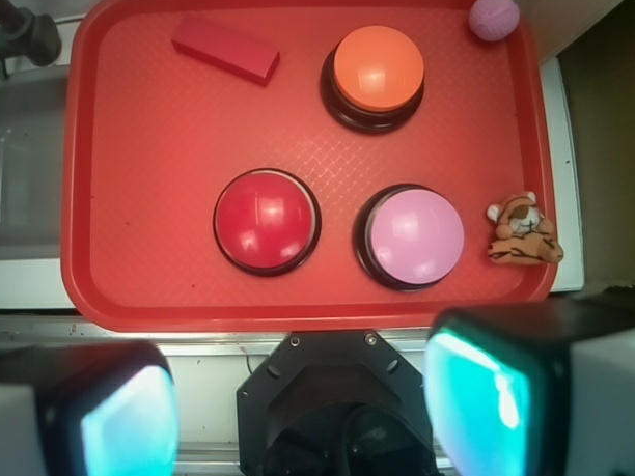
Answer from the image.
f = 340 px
the spot at (318, 164) to the pink button at (415, 234) straight line: 100 mm
the spot at (319, 52) vs the pink button at (415, 234) nearer camera: The pink button at (415, 234)
range to the spot at (573, 236): 310 mm
